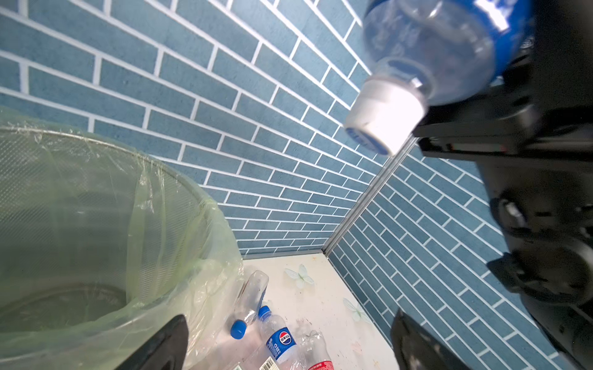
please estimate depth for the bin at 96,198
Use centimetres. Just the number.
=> 31.1
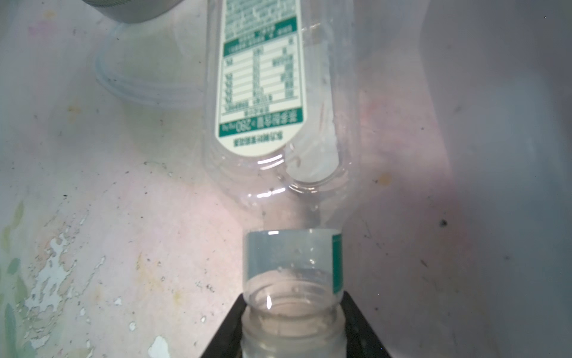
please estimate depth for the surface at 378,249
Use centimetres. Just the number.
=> 10.5
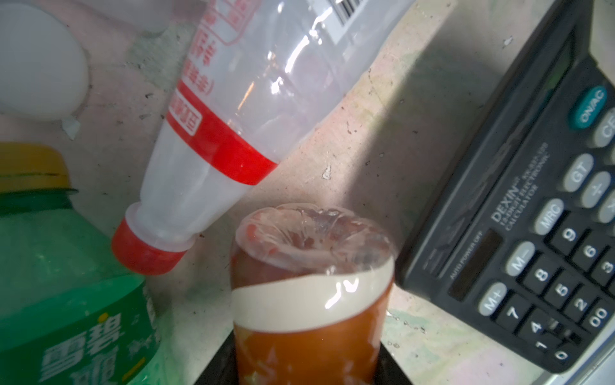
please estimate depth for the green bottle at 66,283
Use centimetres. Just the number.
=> 7.9
